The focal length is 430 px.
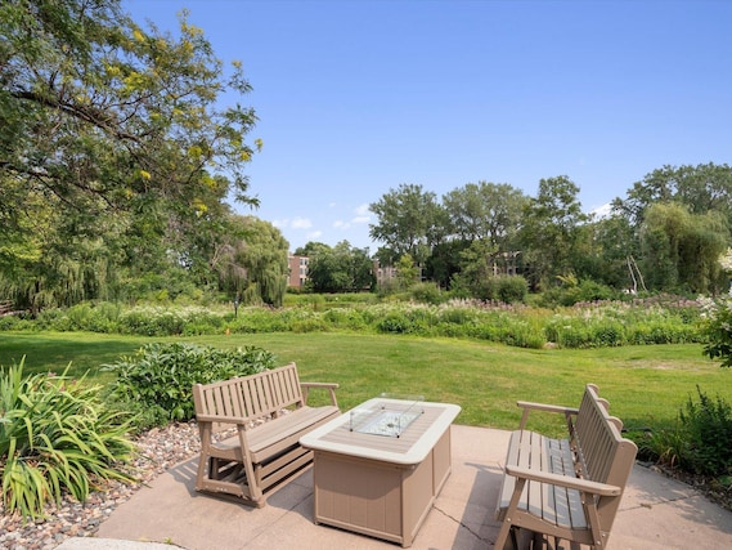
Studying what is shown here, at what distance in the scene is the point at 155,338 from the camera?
47.3ft

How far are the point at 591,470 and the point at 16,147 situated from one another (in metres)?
7.90

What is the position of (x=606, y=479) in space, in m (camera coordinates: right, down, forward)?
(1.31, 1.11, 2.37)

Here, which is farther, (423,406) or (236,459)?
(423,406)

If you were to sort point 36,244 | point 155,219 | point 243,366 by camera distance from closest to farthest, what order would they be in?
point 243,366 → point 155,219 → point 36,244

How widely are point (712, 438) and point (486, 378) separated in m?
4.03

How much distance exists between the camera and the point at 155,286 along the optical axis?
9.57 meters

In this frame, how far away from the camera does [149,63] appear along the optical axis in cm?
810

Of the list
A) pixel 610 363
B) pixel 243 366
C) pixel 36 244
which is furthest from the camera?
pixel 36 244

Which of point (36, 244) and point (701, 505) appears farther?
point (36, 244)

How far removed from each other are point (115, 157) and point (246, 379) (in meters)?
6.14

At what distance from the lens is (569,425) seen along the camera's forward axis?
4.01m

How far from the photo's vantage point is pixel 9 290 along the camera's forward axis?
18055mm

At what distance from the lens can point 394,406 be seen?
4.16 metres

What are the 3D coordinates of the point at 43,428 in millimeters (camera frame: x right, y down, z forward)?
(-2698, 1279, 3524)

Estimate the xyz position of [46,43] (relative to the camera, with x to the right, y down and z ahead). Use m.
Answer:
(-4.12, -2.99, 5.45)

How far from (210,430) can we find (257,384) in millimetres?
782

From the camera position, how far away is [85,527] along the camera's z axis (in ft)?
10.0

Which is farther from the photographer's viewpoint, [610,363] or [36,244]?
[36,244]

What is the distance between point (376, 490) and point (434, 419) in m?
1.03

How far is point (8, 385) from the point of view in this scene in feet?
12.5

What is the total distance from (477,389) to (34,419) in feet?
19.4

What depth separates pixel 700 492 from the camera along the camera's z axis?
3659 mm
